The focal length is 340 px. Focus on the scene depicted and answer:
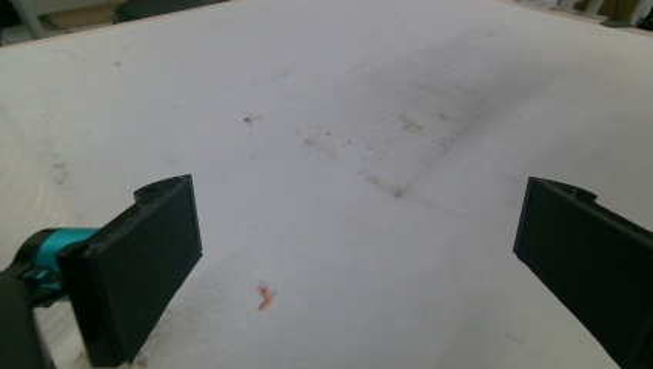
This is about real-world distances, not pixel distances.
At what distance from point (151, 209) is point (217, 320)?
0.078 meters

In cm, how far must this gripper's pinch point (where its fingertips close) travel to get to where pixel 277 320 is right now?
5.8

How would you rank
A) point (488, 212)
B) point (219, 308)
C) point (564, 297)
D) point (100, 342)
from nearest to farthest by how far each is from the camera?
point (100, 342) → point (564, 297) → point (219, 308) → point (488, 212)

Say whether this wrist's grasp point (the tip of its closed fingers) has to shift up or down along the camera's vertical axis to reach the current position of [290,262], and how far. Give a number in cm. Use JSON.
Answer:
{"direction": "down", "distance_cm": 2.8}

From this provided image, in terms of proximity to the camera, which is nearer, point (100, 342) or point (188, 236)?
point (100, 342)

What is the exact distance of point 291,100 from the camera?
0.260 metres

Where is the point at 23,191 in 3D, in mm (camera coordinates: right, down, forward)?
(-95, 2, 105)

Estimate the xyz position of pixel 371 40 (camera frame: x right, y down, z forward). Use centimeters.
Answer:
(5.0, -15.8, 36.7)

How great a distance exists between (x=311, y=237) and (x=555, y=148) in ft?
0.620

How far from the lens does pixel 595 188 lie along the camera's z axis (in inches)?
8.01

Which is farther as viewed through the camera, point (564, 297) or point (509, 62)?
point (509, 62)

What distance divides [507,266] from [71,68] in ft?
1.172

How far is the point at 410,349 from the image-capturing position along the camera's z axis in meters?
0.127

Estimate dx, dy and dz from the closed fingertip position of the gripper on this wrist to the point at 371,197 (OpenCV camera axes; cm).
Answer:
(1.5, 0.0, 7.3)

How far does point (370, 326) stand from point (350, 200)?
0.230 ft

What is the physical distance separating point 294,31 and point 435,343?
0.349 metres

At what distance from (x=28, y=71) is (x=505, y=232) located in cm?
37.5

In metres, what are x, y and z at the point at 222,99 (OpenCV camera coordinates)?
(-0.080, -0.066, 0.258)

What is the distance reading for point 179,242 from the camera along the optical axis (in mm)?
81

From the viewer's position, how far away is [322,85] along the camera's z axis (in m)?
0.282

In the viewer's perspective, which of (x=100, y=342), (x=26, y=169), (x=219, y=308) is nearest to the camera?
(x=100, y=342)

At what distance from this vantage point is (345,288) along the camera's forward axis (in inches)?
5.71

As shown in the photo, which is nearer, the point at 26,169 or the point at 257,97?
the point at 26,169

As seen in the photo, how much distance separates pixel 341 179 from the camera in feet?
0.644

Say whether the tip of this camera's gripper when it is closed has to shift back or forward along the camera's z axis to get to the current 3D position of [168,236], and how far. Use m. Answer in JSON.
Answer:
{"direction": "back", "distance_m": 0.037}

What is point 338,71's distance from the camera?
0.995 feet

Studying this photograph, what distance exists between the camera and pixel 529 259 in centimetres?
9.2
